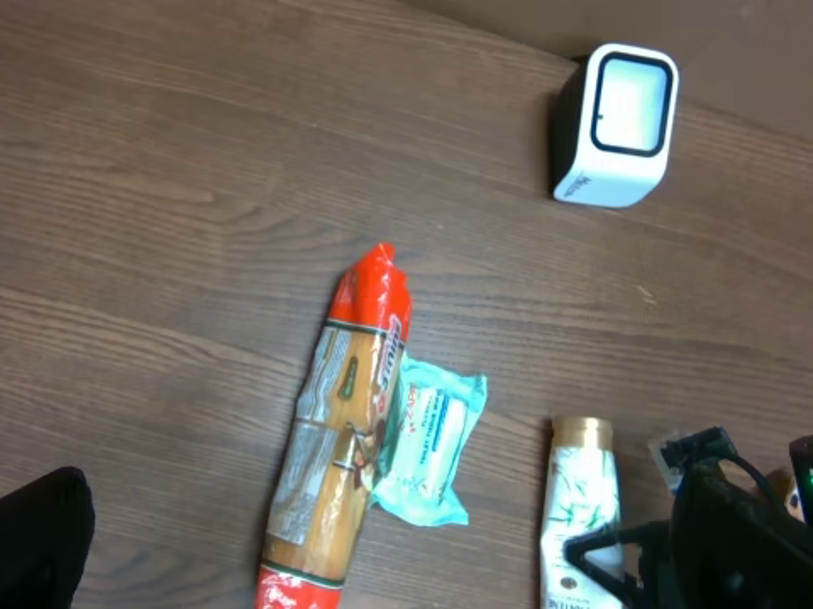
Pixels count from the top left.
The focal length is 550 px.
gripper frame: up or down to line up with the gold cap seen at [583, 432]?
Down
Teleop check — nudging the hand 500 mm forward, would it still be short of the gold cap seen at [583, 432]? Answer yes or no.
No
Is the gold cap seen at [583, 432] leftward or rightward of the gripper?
right
